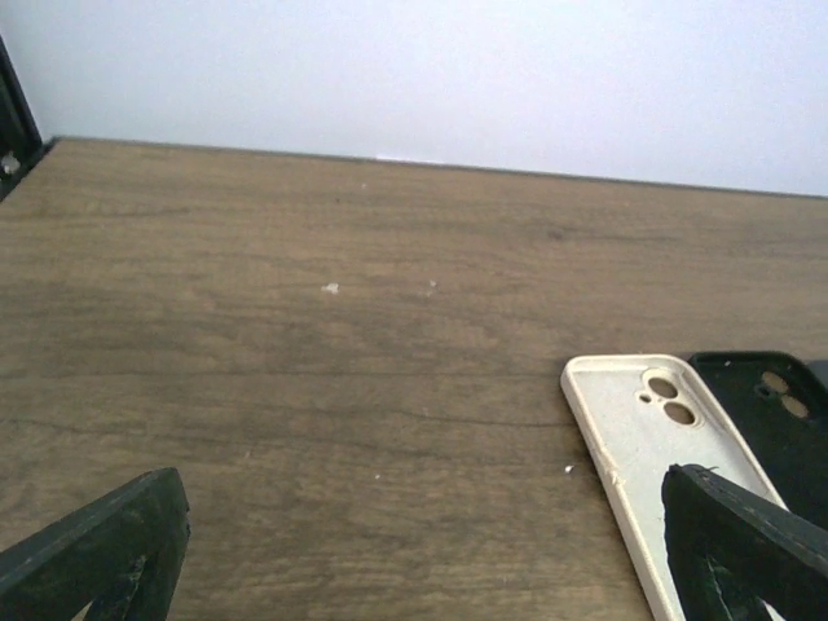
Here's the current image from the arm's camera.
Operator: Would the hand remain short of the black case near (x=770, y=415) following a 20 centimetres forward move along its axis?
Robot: Nope
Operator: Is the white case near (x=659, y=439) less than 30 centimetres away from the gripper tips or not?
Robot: Yep
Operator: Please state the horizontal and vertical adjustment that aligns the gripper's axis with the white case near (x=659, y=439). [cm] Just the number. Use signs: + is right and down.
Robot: 11.9, 9.0
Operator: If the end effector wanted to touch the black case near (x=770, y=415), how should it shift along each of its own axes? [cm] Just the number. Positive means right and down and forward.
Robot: 19.0, 9.2, 15.2
